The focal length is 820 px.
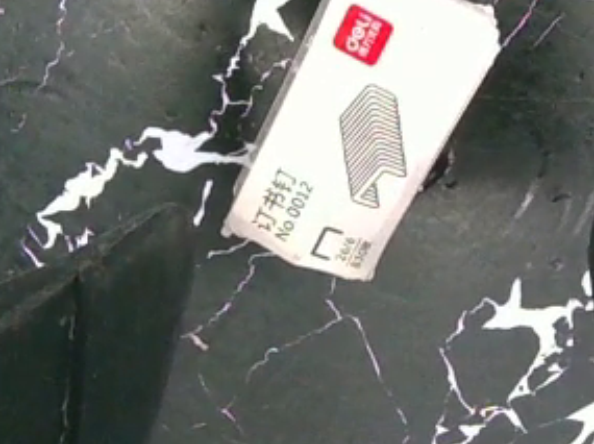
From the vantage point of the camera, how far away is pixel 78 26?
161 mm

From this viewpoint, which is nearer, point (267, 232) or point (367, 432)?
point (267, 232)

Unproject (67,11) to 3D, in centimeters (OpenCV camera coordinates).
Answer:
(-4.3, -4.0, 16.0)

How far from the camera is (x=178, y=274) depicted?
14.8 centimetres

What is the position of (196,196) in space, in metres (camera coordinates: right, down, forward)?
(-0.020, -0.006, 0.177)

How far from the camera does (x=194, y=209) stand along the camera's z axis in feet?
0.585

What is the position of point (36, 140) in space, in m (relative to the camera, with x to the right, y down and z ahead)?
(-0.052, -0.017, 0.175)

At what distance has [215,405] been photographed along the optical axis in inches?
8.04

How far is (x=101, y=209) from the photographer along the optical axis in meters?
0.181

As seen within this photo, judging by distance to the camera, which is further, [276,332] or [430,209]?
[276,332]

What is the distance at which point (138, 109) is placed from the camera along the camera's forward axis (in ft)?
0.552

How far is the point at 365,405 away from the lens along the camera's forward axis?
0.653 ft

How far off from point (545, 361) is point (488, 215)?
0.135ft

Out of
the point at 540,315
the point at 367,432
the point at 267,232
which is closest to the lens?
the point at 267,232

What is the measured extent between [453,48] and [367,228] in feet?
0.123

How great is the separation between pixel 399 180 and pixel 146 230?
0.045 m

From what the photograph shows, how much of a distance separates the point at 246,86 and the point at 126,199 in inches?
1.45

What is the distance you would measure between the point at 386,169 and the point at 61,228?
0.075m

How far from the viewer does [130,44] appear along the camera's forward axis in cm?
16.2

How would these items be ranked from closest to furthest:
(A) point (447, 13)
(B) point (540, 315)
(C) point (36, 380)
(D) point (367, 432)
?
1. (C) point (36, 380)
2. (A) point (447, 13)
3. (B) point (540, 315)
4. (D) point (367, 432)

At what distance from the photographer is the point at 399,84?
13.9cm

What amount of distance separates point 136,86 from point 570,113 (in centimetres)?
8.6

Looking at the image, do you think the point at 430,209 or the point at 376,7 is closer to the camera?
the point at 376,7
